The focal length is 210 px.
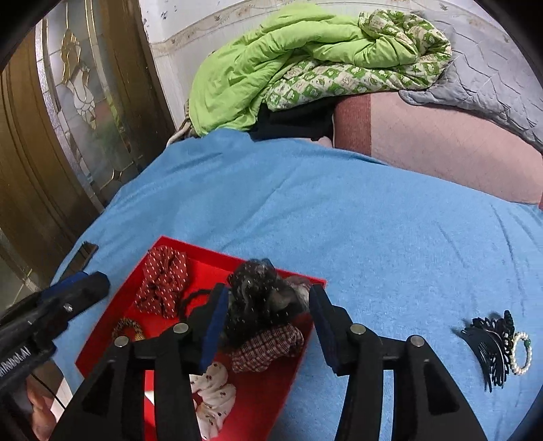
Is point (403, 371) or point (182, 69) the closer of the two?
point (403, 371)

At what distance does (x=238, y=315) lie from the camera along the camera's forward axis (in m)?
0.153

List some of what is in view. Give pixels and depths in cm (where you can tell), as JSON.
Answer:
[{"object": "pearl bracelet", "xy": [521, 353]}, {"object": "black sheer scrunchie", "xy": [255, 288], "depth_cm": 16.3}, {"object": "glass door", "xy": [68, 119]}, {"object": "plaid scrunchie", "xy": [268, 346], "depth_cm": 14.7}, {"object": "black hair comb", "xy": [489, 346]}]

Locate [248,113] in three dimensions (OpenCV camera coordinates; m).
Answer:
(-0.057, -0.360, 0.549)

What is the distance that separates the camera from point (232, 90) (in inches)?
19.20

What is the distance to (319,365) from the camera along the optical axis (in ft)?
0.555

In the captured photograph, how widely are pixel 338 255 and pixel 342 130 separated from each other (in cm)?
37.1

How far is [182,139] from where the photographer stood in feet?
2.231

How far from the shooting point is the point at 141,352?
0.206 ft

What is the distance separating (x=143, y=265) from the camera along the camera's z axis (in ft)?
0.815

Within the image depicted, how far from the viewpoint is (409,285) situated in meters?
0.207

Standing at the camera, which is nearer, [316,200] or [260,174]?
[316,200]

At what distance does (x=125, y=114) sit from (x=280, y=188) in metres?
0.890

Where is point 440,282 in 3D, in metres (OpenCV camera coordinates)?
(0.224, 0.063, 0.196)

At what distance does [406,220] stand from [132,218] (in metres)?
0.530

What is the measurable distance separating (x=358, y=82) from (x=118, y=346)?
57.3 cm

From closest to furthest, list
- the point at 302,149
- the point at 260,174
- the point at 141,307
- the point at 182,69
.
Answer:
the point at 141,307
the point at 260,174
the point at 302,149
the point at 182,69

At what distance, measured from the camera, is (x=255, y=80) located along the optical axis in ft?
1.512
